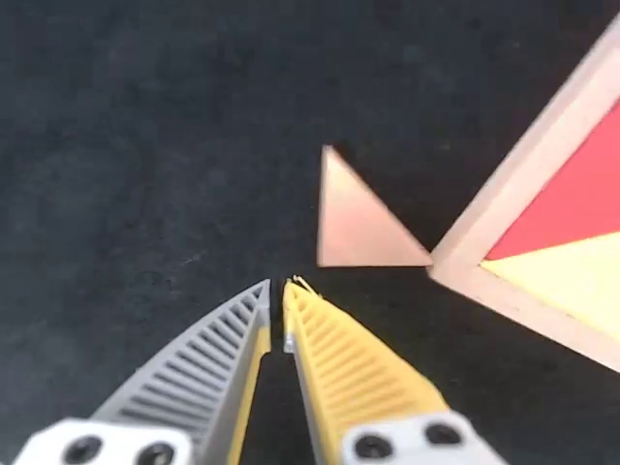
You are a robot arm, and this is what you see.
As for the spot at pixel (277, 151) and the spot at pixel (352, 310), the farther away is the spot at pixel (352, 310).
Looking through the camera, the spot at pixel (246, 213) is about 134 mm away.
Going straight from the spot at pixel (447, 270) to the tan triangle @ (357, 223) covers 32 mm.
Of the spot at pixel (353, 395) and the spot at pixel (447, 270), the more remote from the camera is the spot at pixel (447, 270).
The picture puts the tan triangle @ (357, 223) at a depth of 134 mm.
